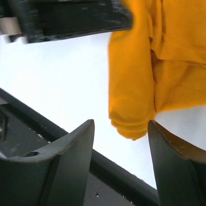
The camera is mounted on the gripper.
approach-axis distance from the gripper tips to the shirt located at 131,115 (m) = 0.020
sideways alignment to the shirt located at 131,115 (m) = right 0.011
